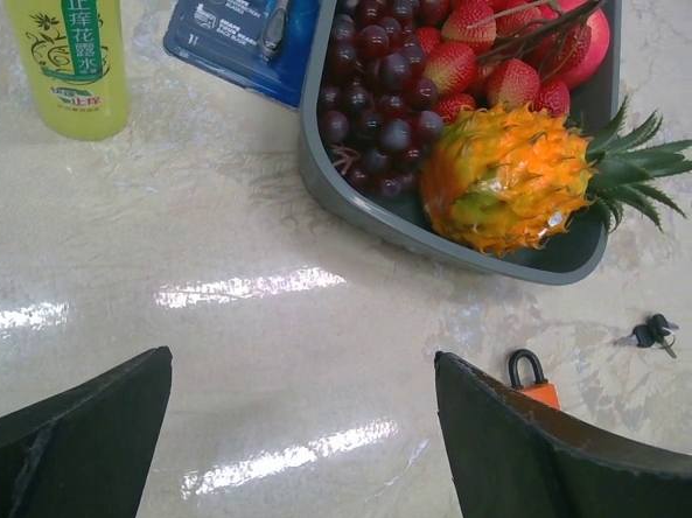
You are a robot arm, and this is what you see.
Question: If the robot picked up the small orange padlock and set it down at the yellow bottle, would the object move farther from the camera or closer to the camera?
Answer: closer

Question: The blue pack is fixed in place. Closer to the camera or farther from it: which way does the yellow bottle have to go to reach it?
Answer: farther

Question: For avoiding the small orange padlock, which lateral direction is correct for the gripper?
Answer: left

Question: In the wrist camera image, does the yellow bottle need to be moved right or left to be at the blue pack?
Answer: right

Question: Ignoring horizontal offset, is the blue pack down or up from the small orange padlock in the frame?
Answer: up

